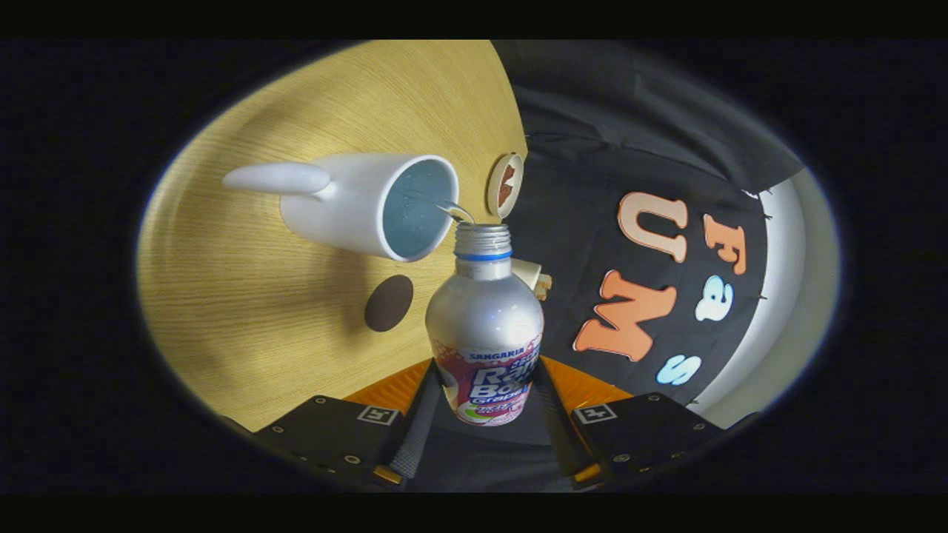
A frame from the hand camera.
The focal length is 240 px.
### i need the depth for the white cup at (355, 203)
a) 0.111 m
b) 0.051 m
a

### Tell which is farther away: the silver metal bottle at (483, 311) or the dark brown round coaster at (389, 302).
a) the dark brown round coaster
b) the silver metal bottle
a

### Give me the width of the silver metal bottle at (483, 311), please.
a) 0.059 m
b) 0.084 m
a

### Based on this photo, what's the distance between the white cup at (355, 203) and the silver metal bottle at (483, 311)?
a) 0.043 m
b) 0.092 m
b

